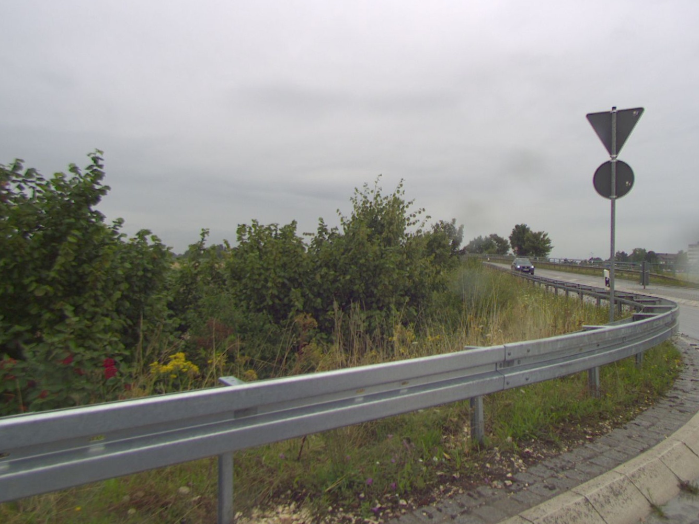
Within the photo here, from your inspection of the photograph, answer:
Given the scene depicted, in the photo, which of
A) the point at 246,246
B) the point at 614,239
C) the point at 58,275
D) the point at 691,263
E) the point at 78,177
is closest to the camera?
the point at 58,275

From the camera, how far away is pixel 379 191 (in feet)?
34.6

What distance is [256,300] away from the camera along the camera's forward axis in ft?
27.3

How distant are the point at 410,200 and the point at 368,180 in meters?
0.93

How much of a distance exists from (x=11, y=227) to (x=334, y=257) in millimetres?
4549

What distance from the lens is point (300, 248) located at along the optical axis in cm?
1028

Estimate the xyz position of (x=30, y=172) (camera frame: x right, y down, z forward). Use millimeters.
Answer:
(-3537, -958, 5884)

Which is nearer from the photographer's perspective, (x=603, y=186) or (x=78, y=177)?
(x=78, y=177)

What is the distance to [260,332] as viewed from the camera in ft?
25.9

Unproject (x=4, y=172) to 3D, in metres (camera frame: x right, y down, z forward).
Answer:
(-3.80, -0.95, 5.87)

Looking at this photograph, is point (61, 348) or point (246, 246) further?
point (246, 246)

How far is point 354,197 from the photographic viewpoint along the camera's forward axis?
10.0 m

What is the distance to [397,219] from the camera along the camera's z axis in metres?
9.84

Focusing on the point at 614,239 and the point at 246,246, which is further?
the point at 246,246

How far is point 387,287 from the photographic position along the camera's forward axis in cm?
839

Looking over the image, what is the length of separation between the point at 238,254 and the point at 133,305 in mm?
2456

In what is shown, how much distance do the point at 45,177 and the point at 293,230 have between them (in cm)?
436

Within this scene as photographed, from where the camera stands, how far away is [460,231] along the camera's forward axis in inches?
1931

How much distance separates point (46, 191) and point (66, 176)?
76cm

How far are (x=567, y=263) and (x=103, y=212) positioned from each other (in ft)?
199

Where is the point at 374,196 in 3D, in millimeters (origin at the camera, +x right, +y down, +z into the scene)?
(505, -1264, 10421)

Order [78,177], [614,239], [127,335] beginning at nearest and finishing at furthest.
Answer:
[78,177] < [127,335] < [614,239]

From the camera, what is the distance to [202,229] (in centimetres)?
985
